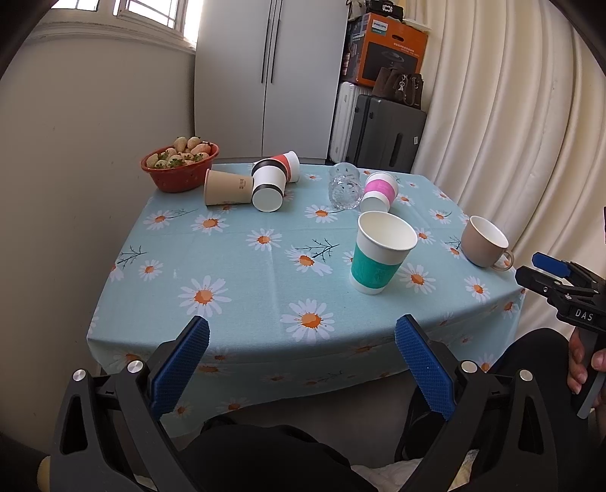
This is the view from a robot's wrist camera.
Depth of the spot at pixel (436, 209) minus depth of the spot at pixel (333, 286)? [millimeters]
About 225 millimeters.

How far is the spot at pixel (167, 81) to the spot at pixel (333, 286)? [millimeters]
About 1319 millimeters.

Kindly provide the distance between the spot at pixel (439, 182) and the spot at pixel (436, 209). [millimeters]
About 818 millimeters.

